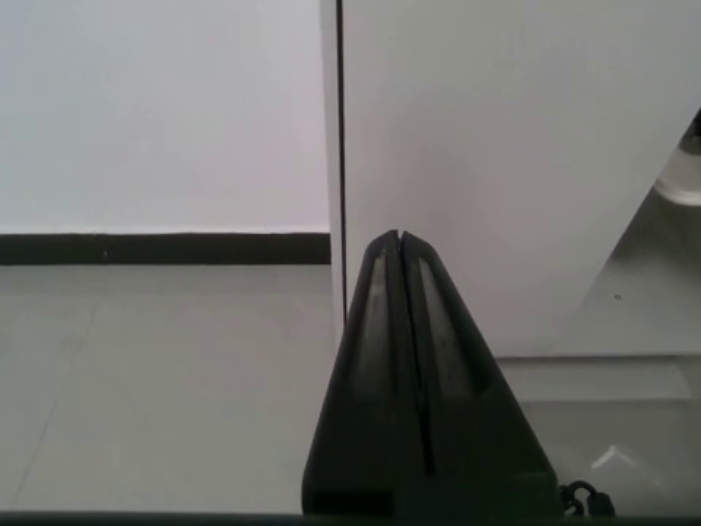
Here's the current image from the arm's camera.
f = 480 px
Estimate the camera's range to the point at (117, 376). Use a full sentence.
The estimated depth of the point at (117, 376) from the camera is 73.8 centimeters.
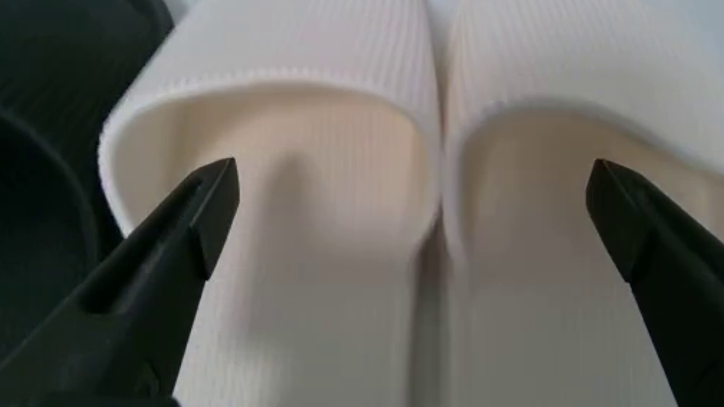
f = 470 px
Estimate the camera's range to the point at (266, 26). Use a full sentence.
The estimated depth of the point at (266, 26) from the camera is 14.0 centimeters.
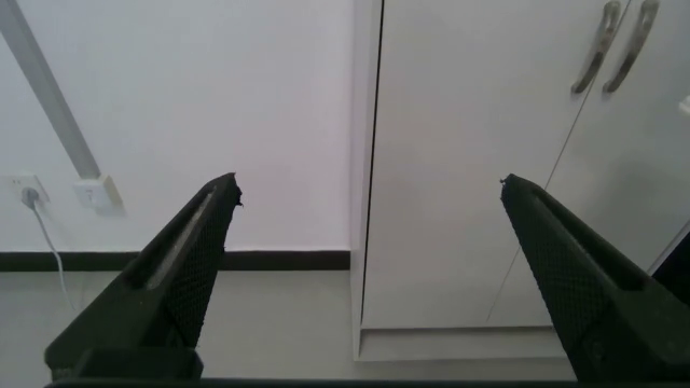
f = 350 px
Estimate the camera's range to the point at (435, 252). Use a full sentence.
The estimated depth of the point at (435, 252) from the camera is 61.0 centimeters.
